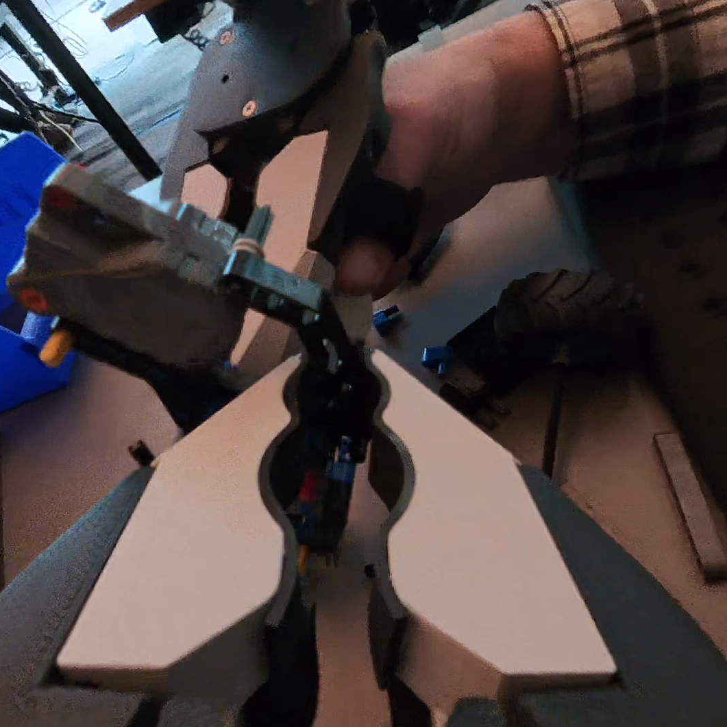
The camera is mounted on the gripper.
Relative to the camera, is the spot at pixel x=114, y=131 nearer than the spot at pixel x=406, y=514?
no
What distance is the spot at pixel x=305, y=74 from the camera at? Use cm. No need to be exact.
around 19cm
I need to know: is the spot at pixel x=255, y=213 nearer the camera than the spot at pixel x=610, y=699 is?
no
